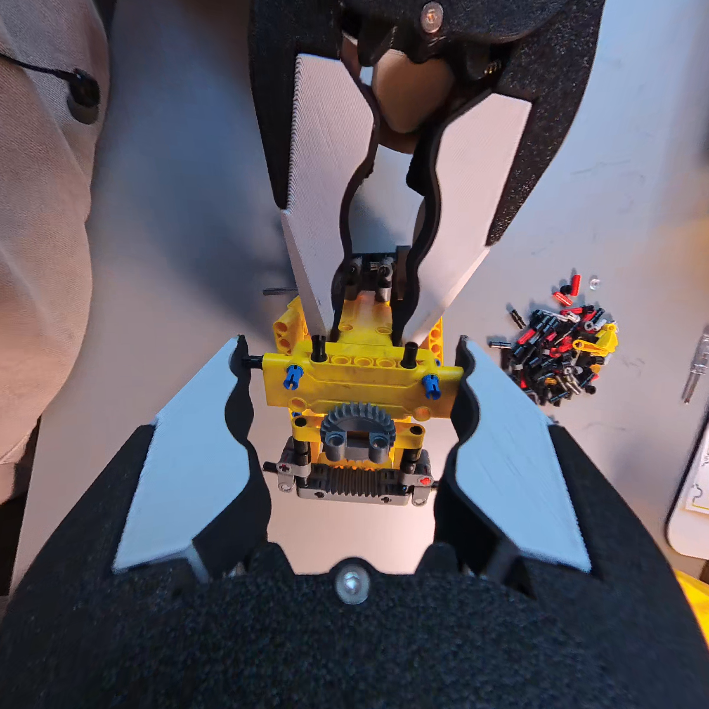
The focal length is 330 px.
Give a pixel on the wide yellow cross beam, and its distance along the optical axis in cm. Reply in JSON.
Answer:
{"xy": [359, 380], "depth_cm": 12.5}

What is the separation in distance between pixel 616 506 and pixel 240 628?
7.3cm

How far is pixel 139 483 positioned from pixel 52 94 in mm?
200

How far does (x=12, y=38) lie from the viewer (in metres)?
0.14

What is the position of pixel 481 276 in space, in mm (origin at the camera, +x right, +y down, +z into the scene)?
(97, -59, 253)

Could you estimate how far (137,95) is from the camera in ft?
0.69

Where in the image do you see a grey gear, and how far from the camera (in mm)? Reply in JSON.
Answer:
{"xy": [357, 423], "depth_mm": 124}

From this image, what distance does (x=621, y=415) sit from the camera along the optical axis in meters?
0.28

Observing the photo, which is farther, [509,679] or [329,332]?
[329,332]

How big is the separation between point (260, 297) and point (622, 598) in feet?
0.74

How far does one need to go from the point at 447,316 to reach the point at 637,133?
19.9cm

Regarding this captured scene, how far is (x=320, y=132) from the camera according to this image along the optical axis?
103mm

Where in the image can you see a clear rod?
(700, 359)

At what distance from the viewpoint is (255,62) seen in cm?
9.7

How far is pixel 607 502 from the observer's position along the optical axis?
66 mm

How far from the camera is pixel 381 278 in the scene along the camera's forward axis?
16.7 centimetres

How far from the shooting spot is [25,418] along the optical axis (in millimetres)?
196

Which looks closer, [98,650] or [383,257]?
[98,650]

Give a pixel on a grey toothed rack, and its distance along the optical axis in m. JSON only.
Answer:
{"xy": [355, 485], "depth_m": 0.147}

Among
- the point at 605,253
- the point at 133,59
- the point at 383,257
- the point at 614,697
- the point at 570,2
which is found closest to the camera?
the point at 614,697

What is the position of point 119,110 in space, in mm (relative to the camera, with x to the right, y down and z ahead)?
(-142, -148, 211)
